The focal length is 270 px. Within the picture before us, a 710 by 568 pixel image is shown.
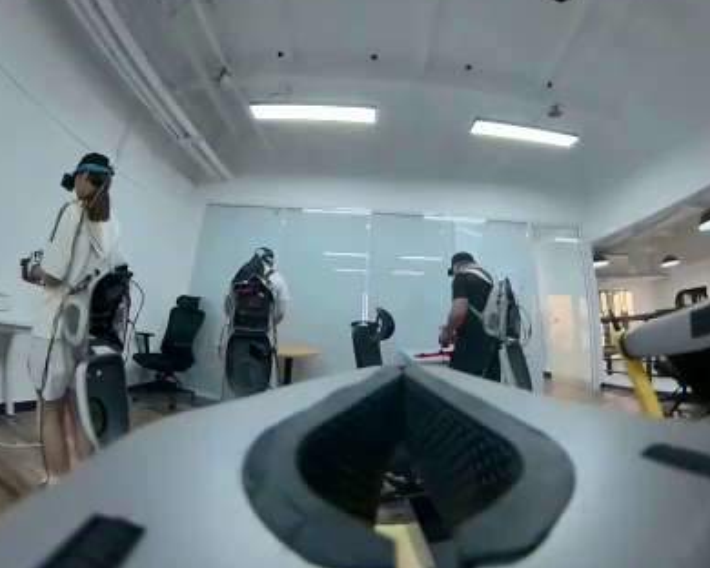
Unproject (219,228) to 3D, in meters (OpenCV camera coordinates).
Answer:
(-1.669, -0.633, 3.213)

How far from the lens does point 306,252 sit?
3.15 metres

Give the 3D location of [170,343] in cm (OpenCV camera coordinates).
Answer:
(-198.5, 67.9, 278.2)

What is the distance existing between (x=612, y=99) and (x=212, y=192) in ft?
17.44

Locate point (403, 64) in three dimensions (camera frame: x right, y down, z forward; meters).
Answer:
(0.449, -2.312, 2.310)

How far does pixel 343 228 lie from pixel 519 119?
8.555 feet

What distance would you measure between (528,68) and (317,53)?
2328mm

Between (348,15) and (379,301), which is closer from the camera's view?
(348,15)

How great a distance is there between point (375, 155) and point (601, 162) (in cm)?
325.8

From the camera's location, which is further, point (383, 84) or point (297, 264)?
point (297, 264)

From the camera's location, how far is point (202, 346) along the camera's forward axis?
2999mm

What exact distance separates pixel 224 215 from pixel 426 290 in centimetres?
259.7

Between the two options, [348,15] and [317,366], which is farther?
[317,366]

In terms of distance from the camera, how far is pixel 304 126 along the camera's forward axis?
3.35 m

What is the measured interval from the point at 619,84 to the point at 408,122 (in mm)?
2755

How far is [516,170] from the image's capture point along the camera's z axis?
10.538ft

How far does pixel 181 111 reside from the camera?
6.703 feet

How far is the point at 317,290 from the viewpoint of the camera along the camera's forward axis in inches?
121.54

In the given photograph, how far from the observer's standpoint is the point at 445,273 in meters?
3.08

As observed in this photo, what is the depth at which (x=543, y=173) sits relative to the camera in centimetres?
319.1

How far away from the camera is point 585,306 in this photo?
9.770ft
